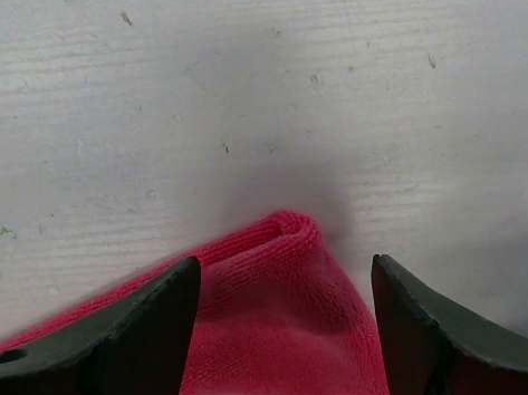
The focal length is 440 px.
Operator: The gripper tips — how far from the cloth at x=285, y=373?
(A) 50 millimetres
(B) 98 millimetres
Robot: A
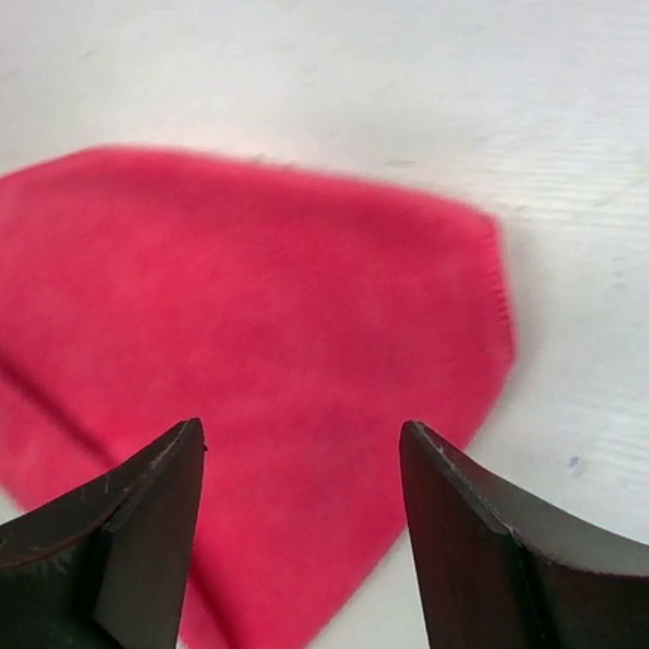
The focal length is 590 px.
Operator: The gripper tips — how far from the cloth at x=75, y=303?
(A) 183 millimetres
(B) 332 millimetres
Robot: A
